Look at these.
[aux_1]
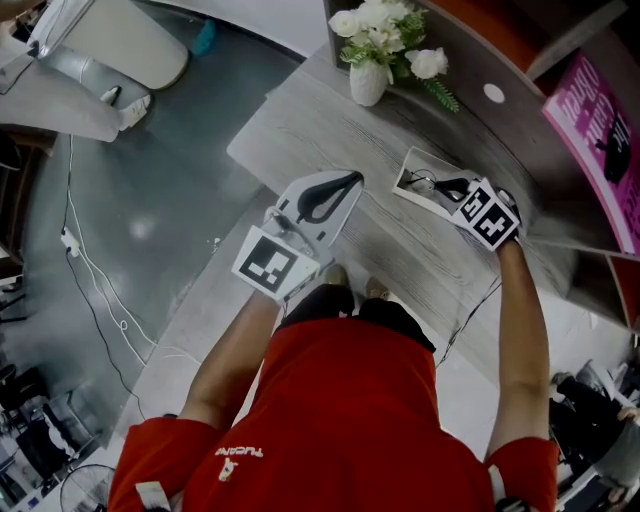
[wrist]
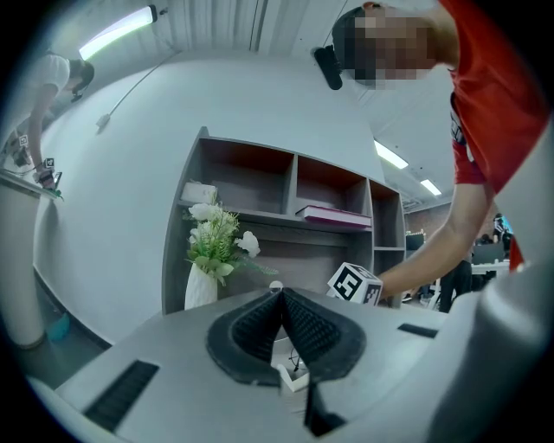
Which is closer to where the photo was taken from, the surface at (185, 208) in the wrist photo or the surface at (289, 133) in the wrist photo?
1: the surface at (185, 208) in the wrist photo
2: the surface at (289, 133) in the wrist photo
1
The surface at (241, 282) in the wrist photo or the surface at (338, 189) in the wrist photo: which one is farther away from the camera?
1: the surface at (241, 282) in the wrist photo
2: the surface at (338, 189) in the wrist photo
2
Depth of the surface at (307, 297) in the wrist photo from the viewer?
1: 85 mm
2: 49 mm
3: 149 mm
1
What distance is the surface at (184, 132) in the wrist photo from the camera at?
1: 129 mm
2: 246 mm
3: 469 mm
3
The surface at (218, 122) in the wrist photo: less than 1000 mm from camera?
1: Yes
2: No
1
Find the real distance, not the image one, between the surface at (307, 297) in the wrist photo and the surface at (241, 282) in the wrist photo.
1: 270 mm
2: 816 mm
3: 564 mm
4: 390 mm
4
